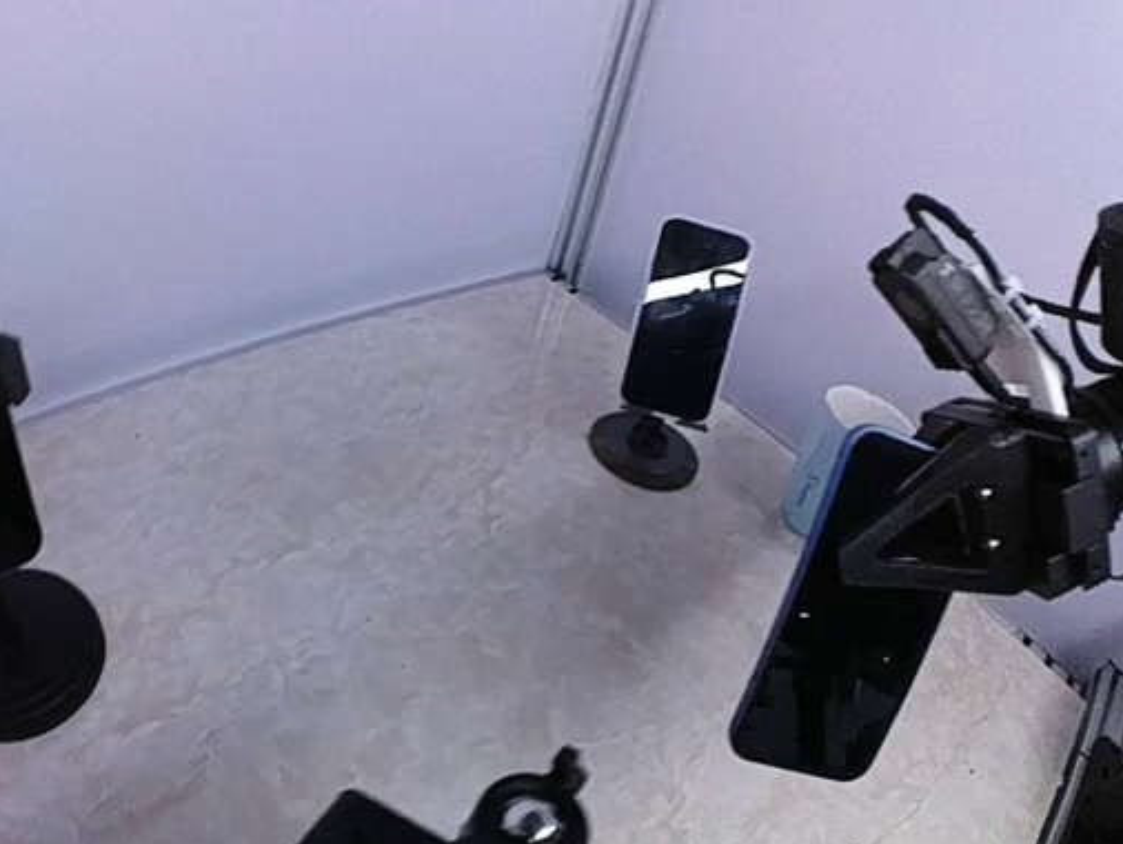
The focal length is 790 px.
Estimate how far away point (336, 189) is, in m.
0.62
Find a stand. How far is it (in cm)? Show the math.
Pixel: (640, 449)
Edge pixels: (594, 424), (695, 475)
Span in pixels = √((695 − 594)² + (475 − 424)²) = 113 px
Physical span ≈ 9.3 cm
Distance = focal length × physical span ÷ span in pixels = 790 × 9.3 ÷ 113 = 65.0 cm
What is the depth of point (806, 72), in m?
0.59
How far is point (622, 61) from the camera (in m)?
0.71
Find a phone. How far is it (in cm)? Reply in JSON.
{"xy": [848, 645], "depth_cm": 29.4}
